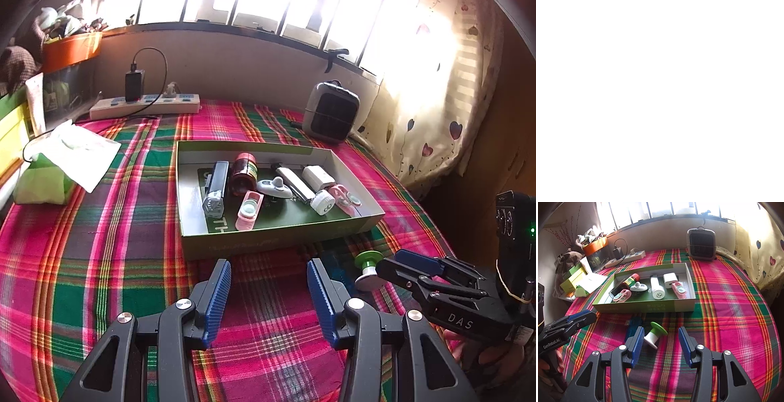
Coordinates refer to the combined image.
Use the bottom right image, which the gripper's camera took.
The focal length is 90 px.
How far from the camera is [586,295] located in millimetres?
300

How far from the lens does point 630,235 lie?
497 mm

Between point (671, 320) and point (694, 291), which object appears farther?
point (694, 291)

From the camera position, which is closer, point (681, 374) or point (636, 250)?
point (681, 374)

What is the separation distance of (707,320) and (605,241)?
0.798 meters

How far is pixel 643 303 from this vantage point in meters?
0.172

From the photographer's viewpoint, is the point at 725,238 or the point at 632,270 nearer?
the point at 632,270

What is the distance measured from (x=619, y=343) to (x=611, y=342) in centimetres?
2.1

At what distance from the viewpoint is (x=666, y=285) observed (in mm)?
229

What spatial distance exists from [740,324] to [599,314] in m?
0.337

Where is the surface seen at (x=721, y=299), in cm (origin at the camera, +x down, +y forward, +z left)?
(-1.3, 18.3, -13.8)

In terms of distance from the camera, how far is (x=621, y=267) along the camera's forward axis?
42.6cm

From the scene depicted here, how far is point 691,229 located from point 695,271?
18.5 centimetres

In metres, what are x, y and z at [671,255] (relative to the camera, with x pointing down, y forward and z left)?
(-0.242, 0.410, -0.053)

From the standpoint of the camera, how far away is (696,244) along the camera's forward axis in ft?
0.939

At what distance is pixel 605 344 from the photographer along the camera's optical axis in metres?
0.160

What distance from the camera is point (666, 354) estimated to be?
13.4cm

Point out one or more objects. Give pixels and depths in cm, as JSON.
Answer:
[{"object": "shallow green box", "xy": [644, 306], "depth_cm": 18.0}, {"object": "grey-white knob", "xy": [638, 285], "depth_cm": 22.8}, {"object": "white bottle", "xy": [656, 288], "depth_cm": 20.1}, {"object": "white adapter", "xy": [669, 279], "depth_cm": 22.3}, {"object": "green-and-white spool", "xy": [655, 335], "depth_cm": 13.7}, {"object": "dark red-capped bottle", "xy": [630, 281], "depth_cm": 24.2}]
